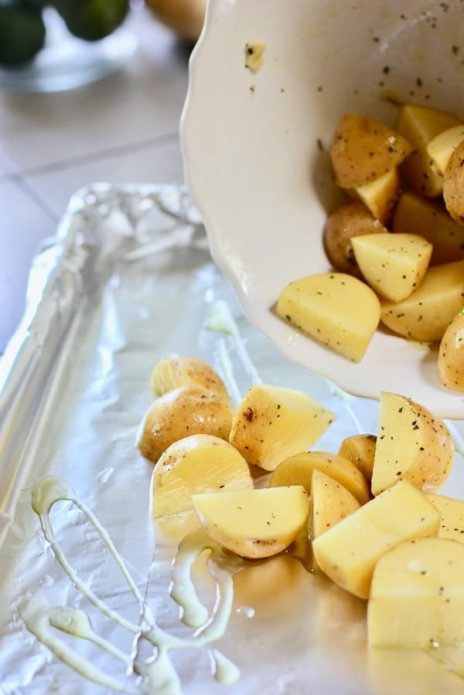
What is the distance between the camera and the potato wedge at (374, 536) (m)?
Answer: around 0.430 m
